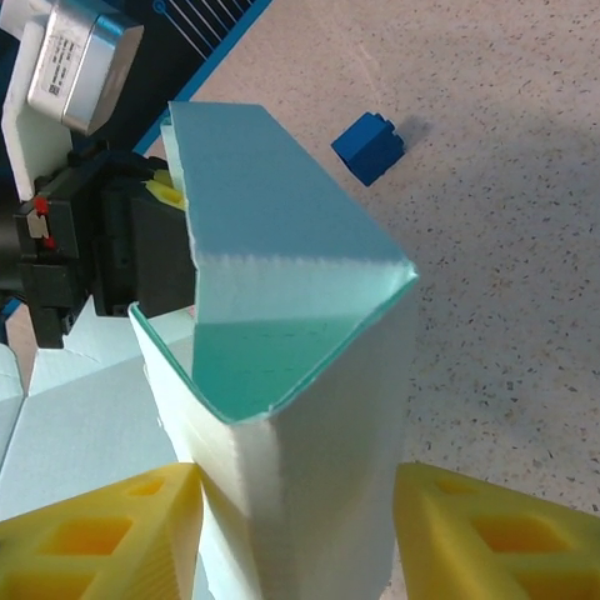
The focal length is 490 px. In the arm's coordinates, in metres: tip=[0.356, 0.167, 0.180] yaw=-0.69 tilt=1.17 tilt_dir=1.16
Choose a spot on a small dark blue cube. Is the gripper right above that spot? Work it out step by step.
Small dark blue cube: at (366, 146)
Where the gripper would land: (517, 578)
Offset right in the picture ≈ -0.025 m
Offset up in the picture ≈ 0.280 m
Picture right, in the arm's axes = (cos(yaw), sin(yaw)) = (cos(-0.69), sin(-0.69)) = (0.771, -0.637)
Picture up, in the arm's axes = (-sin(yaw), cos(yaw)) = (0.637, 0.771)
Move = offset right × picture right + offset up × picture up = -0.025 × (0.771, -0.637) + 0.280 × (0.637, 0.771) = (0.159, 0.232) m
Target = tip + move = (0.356, 0.167) + (0.159, 0.232) = (0.515, 0.399) m
Distance to move = √(0.159² + 0.232²) = 0.281 m
Lined up (within 0.02 m)? 0.281 ≥ 0.02, so no
